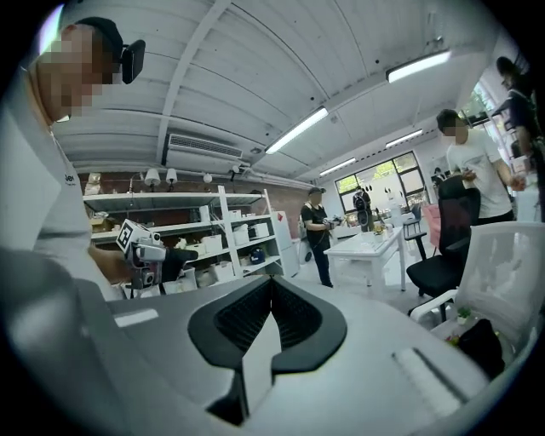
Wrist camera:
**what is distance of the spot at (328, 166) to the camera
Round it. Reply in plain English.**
The depth of the spot at (328, 166) is 4.2 metres.

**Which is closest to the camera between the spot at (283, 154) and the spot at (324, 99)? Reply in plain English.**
Of the spot at (283, 154) and the spot at (324, 99), the camera is closer to the spot at (324, 99).

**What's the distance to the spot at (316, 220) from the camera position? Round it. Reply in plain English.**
The spot at (316, 220) lies at roughly 1.7 metres from the camera.

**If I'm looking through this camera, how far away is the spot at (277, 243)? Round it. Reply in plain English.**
Along the camera's viewing axis, the spot at (277, 243) is 2.6 metres out.

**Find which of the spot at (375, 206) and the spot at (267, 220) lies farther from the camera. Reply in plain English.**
Seen from the camera, of the spot at (375, 206) and the spot at (267, 220) the further one is the spot at (375, 206).

